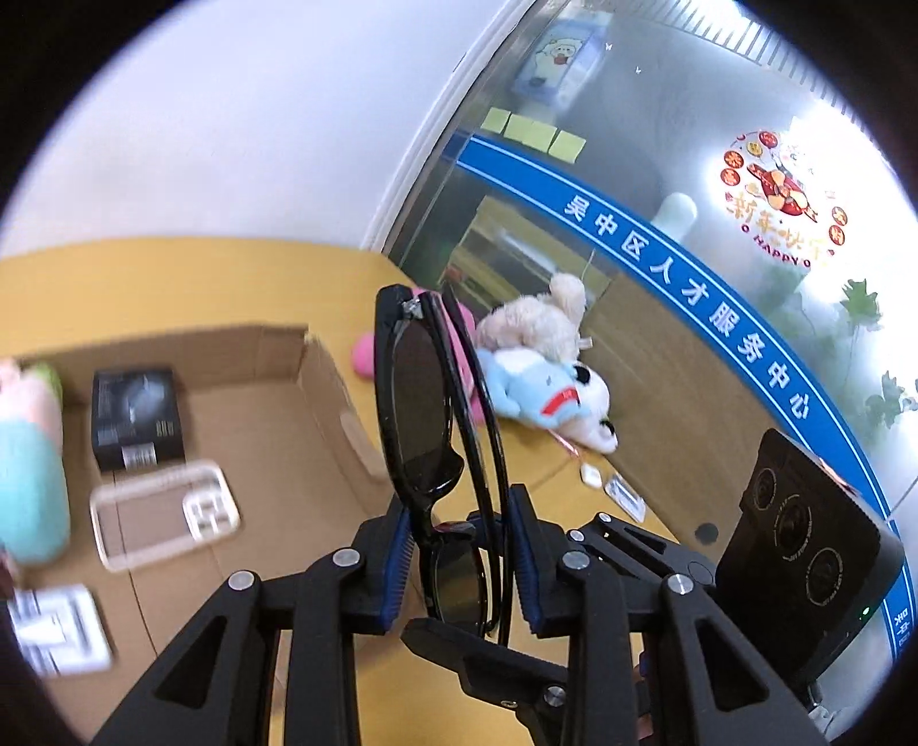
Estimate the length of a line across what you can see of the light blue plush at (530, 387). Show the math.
True size ≈ 10.0 cm
Opposite edges: (524, 422), (535, 362)
Size in the image = √((535 - 524)² + (422 - 362)²) = 61 px
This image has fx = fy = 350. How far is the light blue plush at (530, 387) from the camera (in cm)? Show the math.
Distance = focal length · true size / size in the image = 350 · 10.0 / 61 = 57.4 cm
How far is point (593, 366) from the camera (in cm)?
71.6
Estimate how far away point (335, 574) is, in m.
0.071
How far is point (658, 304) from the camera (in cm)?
60.0
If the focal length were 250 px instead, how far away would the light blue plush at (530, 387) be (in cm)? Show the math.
Distance = focal length · true size / size in the image = 250 · 10.0 / 61 = 41.0 cm
